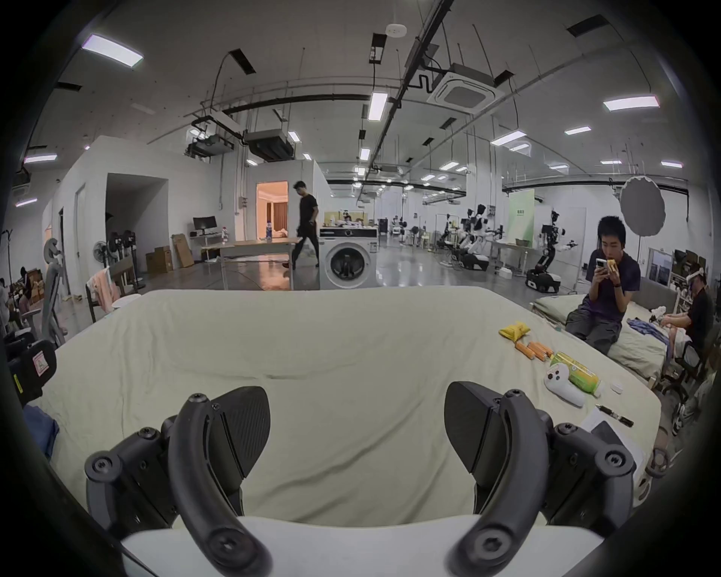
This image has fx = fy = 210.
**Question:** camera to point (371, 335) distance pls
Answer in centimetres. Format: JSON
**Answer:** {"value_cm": 60.3}

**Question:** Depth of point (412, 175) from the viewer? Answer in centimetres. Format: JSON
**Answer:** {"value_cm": 779.9}

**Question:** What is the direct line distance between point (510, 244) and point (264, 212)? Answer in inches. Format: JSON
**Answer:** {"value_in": 299.1}

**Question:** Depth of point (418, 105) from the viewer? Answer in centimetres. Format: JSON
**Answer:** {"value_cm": 515.0}

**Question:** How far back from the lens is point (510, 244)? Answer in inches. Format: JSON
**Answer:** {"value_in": 155.6}

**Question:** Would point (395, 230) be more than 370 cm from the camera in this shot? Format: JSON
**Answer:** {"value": true}

